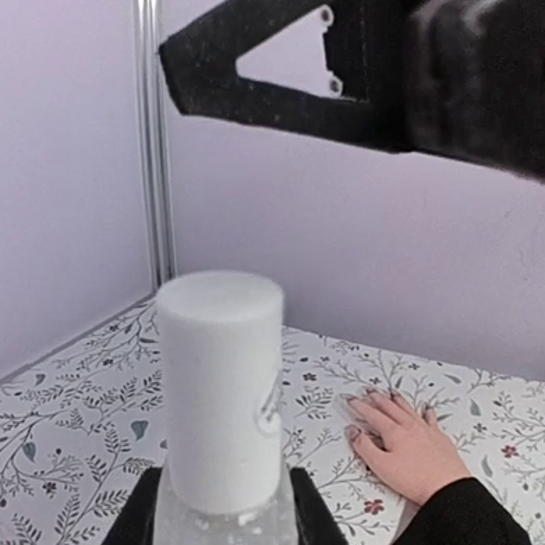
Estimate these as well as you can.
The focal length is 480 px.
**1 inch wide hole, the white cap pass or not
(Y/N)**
Y.

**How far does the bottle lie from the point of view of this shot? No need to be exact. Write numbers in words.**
Two inches.

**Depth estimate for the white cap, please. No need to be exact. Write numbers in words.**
Two inches.

